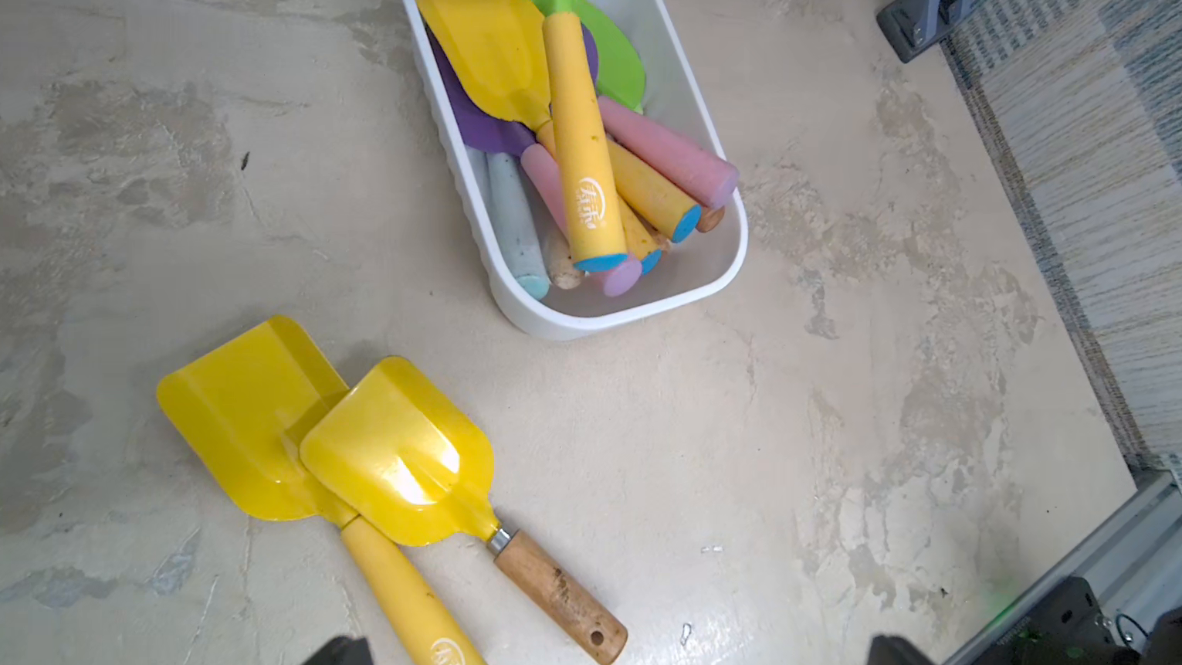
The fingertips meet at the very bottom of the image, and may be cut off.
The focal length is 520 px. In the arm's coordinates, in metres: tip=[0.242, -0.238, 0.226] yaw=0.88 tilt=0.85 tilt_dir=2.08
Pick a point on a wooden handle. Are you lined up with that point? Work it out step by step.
Wooden handle: at (530, 566)
Spot straight below the gripper: (474, 584)
Gap right in the picture ≈ 0.025 m
Gap up in the picture ≈ 0.009 m
Picture right, in the arm's axes = (cos(yaw), sin(yaw)) = (cos(0.88), sin(0.88)) = (0.637, 0.771)
Picture up, in the arm's axes = (-sin(yaw), cos(yaw)) = (-0.771, 0.637)
Move = gap right × picture right + gap up × picture up = 0.025 × (0.637, 0.771) + 0.009 × (-0.771, 0.637) = (0.009, 0.025) m
New position = tip + move = (0.242, -0.238) + (0.009, 0.025) = (0.251, -0.213) m
Distance to move = √(0.009² + 0.025²) = 0.027 m
Lined up (within 0.02 m)? 0.027 ≥ 0.02, so no
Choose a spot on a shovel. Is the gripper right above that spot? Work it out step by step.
Shovel: at (241, 402)
Spot straight below the gripper: (474, 584)
Gap right in the picture ≈ -0.114 m
Gap up in the picture ≈ 0.078 m
Picture right, in the arm's axes = (cos(yaw), sin(yaw)) = (cos(0.88), sin(0.88)) = (0.637, 0.771)
Picture up, in the arm's axes = (-sin(yaw), cos(yaw)) = (-0.771, 0.637)
Move = gap right × picture right + gap up × picture up = -0.114 × (0.637, 0.771) + 0.078 × (-0.771, 0.637) = (-0.133, -0.038) m
New position = tip + move = (0.242, -0.238) + (-0.133, -0.038) = (0.109, -0.276) m
Distance to move = √((-0.133)² + (-0.038)²) = 0.138 m
Lined up (within 0.02 m)? 0.138 ≥ 0.02, so no
